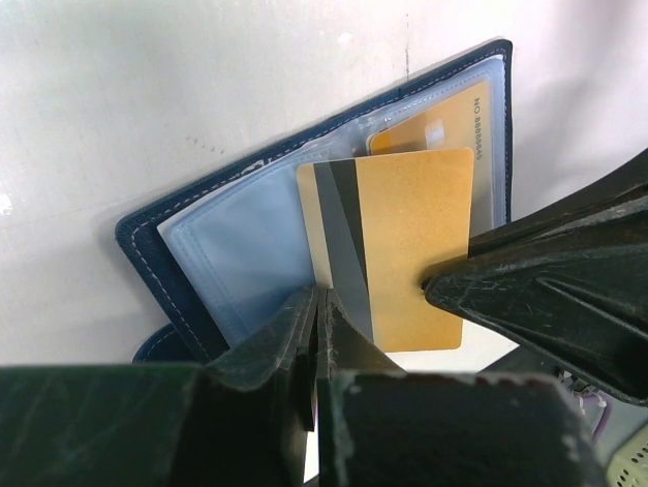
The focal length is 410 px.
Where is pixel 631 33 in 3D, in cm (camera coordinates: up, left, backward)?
(10.6, -15.5, -20.0)

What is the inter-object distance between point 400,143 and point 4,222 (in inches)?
4.53

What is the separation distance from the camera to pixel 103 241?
0.363ft

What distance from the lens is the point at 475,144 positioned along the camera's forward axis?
0.161 metres

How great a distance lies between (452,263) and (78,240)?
11.6 cm

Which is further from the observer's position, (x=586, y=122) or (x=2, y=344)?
(x=586, y=122)

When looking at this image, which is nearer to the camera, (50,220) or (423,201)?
(50,220)

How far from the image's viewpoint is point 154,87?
103mm

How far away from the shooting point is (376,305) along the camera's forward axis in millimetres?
151

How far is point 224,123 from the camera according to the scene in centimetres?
11.5

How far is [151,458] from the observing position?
0.030m

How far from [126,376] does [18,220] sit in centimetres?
8.8

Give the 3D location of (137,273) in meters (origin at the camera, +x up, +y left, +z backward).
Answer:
(-0.009, 0.054, -0.119)

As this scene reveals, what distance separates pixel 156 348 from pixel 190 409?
0.107m

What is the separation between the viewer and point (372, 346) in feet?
0.293

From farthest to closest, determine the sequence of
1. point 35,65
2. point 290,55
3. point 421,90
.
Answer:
point 421,90
point 290,55
point 35,65

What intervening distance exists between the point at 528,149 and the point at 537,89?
1.08 inches

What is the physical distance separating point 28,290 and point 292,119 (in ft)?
0.285

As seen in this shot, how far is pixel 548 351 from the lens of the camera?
137 mm

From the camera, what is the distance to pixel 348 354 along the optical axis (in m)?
0.083

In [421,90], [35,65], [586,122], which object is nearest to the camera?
[35,65]

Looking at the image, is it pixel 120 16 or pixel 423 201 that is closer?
pixel 120 16

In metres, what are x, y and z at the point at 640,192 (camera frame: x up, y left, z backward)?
(0.016, -0.101, -0.126)
